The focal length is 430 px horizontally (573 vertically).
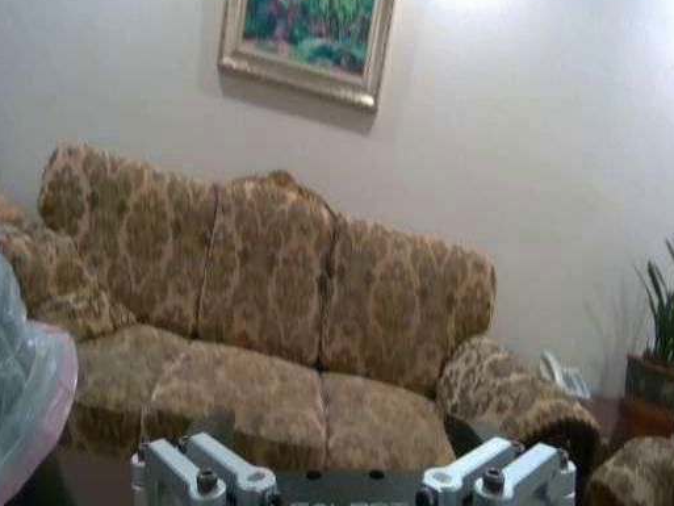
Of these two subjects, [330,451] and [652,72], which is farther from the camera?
[652,72]

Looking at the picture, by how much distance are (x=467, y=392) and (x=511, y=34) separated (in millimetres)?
1354

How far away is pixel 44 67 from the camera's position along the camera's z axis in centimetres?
201.9

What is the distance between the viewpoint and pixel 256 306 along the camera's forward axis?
1.832m

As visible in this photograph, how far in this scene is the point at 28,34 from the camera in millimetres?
2003

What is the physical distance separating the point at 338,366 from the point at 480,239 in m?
0.927

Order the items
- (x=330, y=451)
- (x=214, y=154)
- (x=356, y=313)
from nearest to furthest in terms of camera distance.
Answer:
(x=330, y=451), (x=356, y=313), (x=214, y=154)

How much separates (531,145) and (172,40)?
181.5 cm

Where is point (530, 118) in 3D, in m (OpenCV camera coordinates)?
(0.963, -0.500, 2.228)

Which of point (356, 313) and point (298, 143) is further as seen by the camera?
point (298, 143)

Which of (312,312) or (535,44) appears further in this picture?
(535,44)

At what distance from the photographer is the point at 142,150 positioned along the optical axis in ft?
6.856

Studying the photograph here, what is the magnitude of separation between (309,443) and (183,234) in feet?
3.133

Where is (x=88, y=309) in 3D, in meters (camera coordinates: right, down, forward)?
(-0.896, 0.152, 1.492)

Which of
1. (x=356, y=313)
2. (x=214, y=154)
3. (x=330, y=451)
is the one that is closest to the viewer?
(x=330, y=451)

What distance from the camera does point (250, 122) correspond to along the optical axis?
212.8 centimetres

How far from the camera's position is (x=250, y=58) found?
210.1 cm

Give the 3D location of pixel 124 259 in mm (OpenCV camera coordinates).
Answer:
(-905, 21, 1775)

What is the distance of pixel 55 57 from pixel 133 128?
1.426 ft

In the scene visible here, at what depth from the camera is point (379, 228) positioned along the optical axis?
77.07 inches

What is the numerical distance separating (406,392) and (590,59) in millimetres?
1552

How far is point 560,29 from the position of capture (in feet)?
7.213

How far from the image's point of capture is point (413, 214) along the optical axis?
7.307ft
